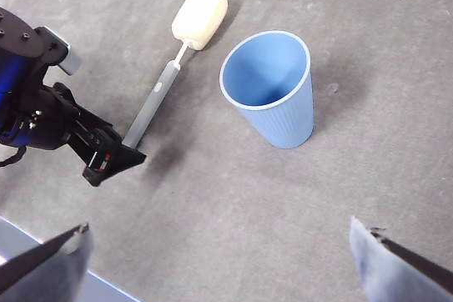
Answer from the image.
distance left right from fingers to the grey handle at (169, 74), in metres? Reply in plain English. To line the gripper up with the grey handle at (169, 74), it needs to move 0.072 m left.
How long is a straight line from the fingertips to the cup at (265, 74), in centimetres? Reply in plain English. The distance separating the cup at (265, 74) from the fingertips is 28.1 cm.
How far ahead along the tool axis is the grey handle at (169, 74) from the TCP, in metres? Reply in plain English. The forward distance from the fingertips along the gripper's pointing direction to the grey handle at (169, 74) is 0.388 m.
